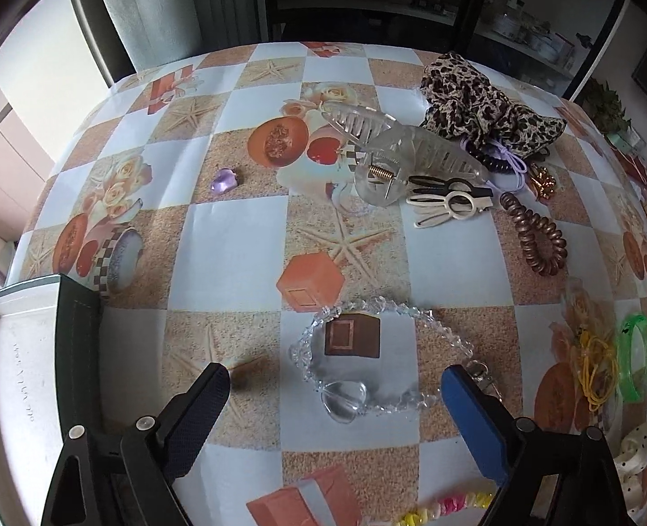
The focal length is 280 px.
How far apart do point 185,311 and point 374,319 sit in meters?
0.095

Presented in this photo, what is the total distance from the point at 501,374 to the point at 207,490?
0.531 feet

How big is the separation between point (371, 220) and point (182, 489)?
17.7 centimetres

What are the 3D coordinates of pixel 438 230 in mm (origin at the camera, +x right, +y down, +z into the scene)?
(65, -19, 147)

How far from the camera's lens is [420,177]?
16.0cm

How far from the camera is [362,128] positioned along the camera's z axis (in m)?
0.151

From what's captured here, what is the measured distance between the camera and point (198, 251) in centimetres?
14.1

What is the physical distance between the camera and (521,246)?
5.34 inches

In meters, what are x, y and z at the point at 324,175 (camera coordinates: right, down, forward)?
(0.000, -0.052, 0.161)

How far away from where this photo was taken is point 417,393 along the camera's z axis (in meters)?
0.112

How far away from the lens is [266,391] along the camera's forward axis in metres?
0.113

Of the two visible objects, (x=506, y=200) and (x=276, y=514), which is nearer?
(x=276, y=514)

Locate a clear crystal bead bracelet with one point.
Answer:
(366,363)

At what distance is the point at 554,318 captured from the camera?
12.5cm

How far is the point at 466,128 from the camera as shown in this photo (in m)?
0.145

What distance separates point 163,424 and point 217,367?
40 mm

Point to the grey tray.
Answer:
(22, 385)

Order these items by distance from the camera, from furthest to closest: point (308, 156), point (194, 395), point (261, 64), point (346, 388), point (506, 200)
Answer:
point (261, 64), point (308, 156), point (506, 200), point (346, 388), point (194, 395)

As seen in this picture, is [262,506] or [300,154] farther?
[300,154]
